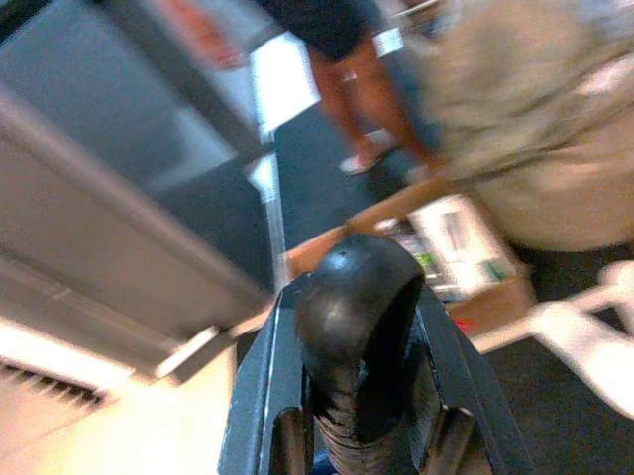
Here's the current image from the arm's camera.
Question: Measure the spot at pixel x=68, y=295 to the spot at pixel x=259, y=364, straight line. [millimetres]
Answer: 1149mm

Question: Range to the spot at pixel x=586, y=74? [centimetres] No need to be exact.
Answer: 60cm

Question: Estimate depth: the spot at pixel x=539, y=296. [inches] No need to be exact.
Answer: 33in

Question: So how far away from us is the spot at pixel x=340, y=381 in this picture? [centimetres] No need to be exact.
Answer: 7cm

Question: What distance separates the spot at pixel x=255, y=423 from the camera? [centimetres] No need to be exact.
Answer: 6cm

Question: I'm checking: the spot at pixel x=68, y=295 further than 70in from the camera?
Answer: no

